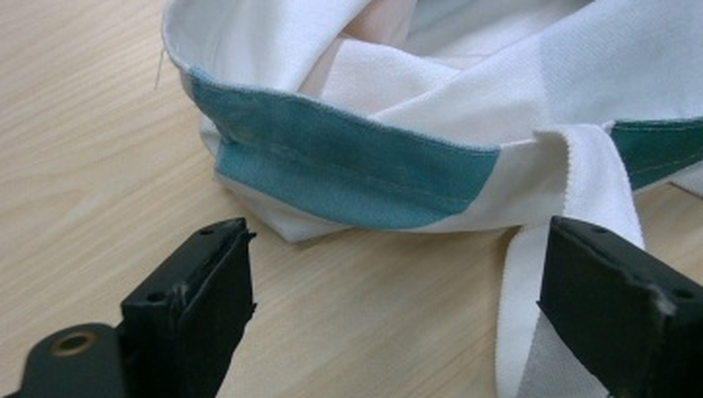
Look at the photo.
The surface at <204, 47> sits 15.2 cm from the camera.
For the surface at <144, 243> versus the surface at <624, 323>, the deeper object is the surface at <144, 243>.
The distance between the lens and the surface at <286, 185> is 15.4 cm.
